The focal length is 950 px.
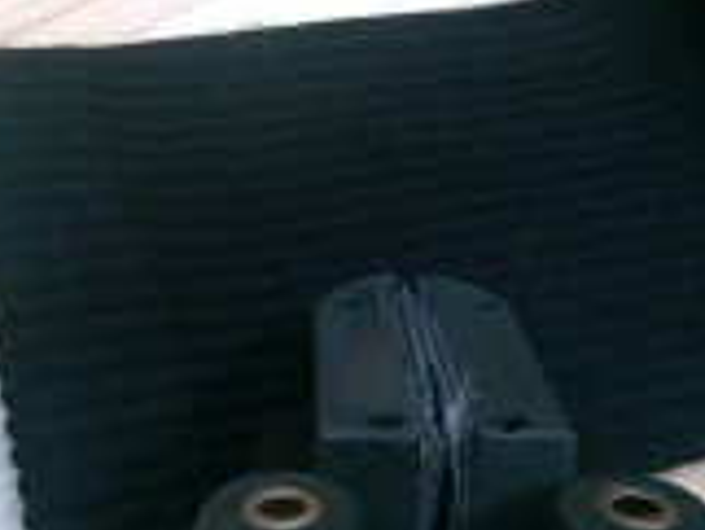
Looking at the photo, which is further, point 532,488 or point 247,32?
point 247,32

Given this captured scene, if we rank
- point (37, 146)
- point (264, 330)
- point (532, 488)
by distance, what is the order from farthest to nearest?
point (37, 146)
point (264, 330)
point (532, 488)

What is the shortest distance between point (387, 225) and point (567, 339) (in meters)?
0.024

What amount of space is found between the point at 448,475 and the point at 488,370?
11 millimetres

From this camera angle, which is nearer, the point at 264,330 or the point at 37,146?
the point at 264,330

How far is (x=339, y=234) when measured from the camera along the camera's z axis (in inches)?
4.52

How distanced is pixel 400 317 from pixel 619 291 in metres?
0.032

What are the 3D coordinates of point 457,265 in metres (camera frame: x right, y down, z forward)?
(0.012, 0.000, 0.109)

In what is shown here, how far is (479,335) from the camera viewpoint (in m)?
0.090

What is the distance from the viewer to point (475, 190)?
117 millimetres

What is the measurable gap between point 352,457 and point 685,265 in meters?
0.060

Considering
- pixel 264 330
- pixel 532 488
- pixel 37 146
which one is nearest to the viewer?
pixel 532 488

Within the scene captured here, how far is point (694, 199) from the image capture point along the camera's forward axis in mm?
125

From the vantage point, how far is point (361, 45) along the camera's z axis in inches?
5.49

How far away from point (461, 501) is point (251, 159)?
0.063 m

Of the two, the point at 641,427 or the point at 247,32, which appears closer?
the point at 641,427

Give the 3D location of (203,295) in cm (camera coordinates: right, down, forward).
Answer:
(-1.6, 0.3, 10.3)

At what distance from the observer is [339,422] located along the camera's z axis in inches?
3.02

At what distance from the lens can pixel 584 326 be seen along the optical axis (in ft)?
0.349

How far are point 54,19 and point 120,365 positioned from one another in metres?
0.057

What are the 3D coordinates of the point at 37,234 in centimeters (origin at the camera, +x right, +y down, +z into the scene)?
(-3.8, -0.4, 11.4)

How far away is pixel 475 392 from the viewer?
81 mm

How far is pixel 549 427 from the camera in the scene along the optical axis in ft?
0.249
